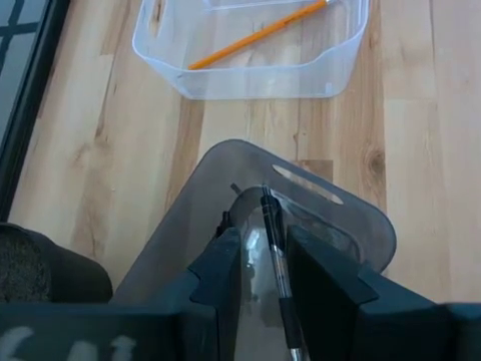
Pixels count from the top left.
how much left or right till im lined up with the black pen at column 271, row 236
Tell me briefly.
Looks like 2.4 cm to the right.
Approach-axis distance from fingertips to the black pen at column 271, row 236, please. Tell me briefly.
Close to 15.3 cm.
